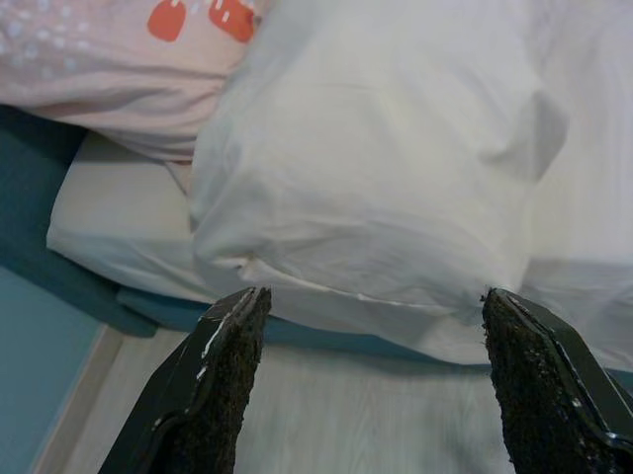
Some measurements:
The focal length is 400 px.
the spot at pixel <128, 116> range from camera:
51 centimetres.
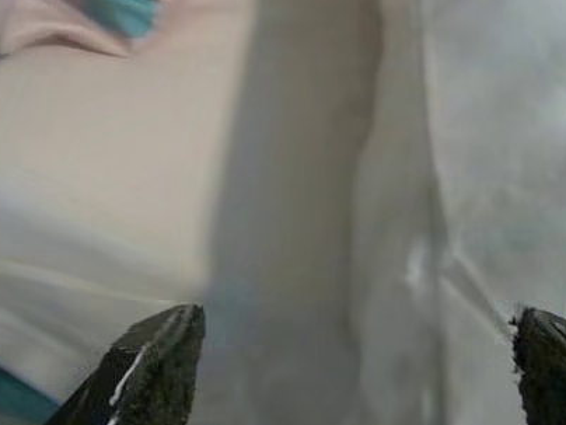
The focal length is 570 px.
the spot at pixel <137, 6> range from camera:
28 centimetres.
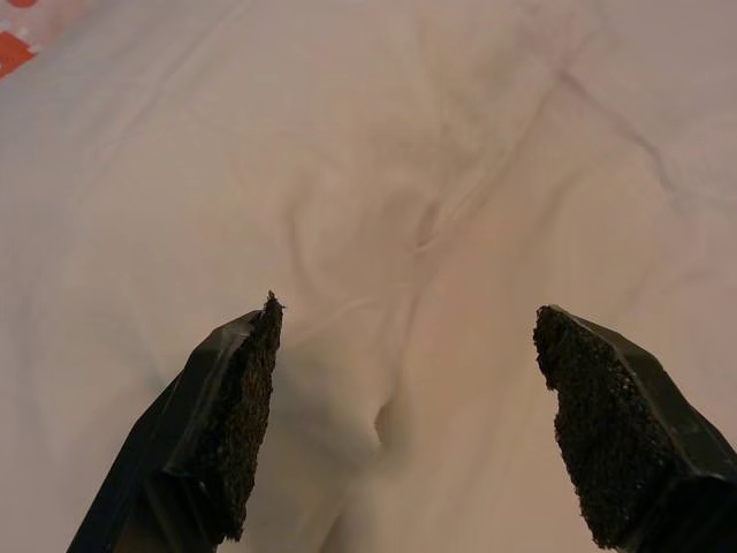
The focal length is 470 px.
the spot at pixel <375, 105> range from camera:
27 centimetres.
